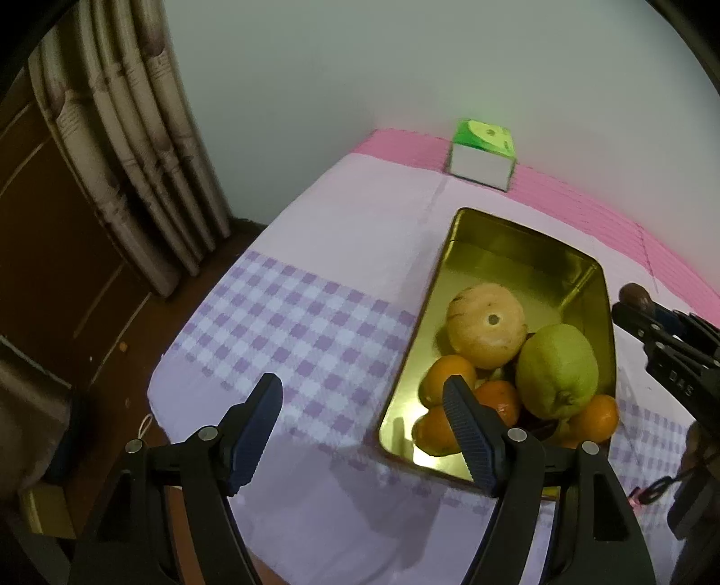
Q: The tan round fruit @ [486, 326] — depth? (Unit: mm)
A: 181 millimetres
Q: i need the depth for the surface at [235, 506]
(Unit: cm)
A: 15.6 centimetres
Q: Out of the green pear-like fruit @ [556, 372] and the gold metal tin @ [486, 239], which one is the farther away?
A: The gold metal tin
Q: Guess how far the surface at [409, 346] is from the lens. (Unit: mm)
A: 175 millimetres
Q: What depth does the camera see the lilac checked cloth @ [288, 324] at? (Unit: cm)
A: 24.0 centimetres
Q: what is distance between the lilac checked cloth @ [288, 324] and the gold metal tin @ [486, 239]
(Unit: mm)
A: 219 millimetres
